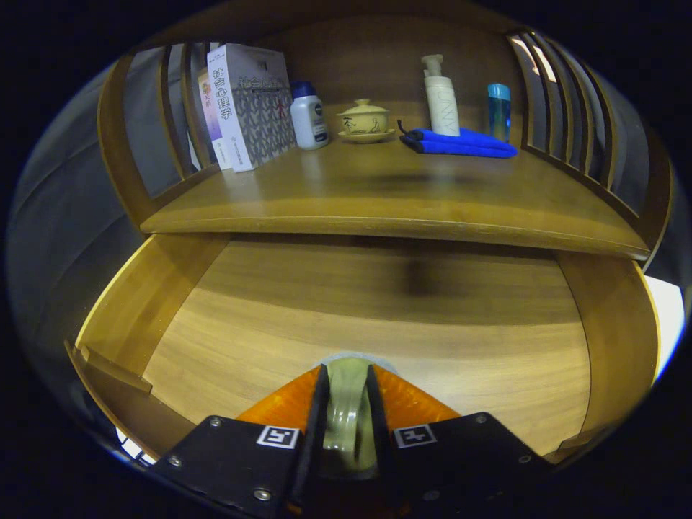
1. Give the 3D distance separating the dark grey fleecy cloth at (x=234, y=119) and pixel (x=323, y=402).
dark grey fleecy cloth not found
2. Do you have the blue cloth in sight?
yes
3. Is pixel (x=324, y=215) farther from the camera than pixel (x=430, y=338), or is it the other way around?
pixel (x=430, y=338)
